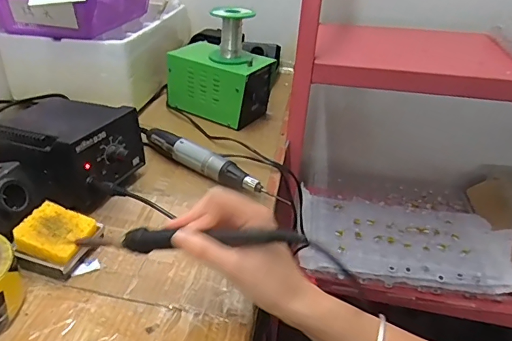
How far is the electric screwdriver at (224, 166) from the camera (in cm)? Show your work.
Opposite edges: (141, 130), (290, 204)
Actual size parallel to the image plane ≈ 21.6 cm
Apparent size = sqrt((290 - 141)^2 + (204 - 130)^2) = 166 px
Focal length ≈ 440 px
Depth = focal length * actual size / apparent size = 440 * 21.6 / 166 = 57.3 cm
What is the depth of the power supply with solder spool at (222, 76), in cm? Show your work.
Opposite edges: (234, 7), (234, 130)
Actual size parallel to the image plane ≈ 19.9 cm
Apparent size = 130 - 7 = 123 px
Depth = focal length * actual size / apparent size = 440 * 19.9 / 123 = 71.2 cm
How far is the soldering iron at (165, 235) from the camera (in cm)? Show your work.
Opposite edges: (76, 241), (307, 240)
Actual size parallel to the image plane ≈ 18.4 cm
Apparent size = sqrt((307 - 76)^2 + (241 - 240)^2) = 231 px
Depth = focal length * actual size / apparent size = 440 * 18.4 / 231 = 35.0 cm
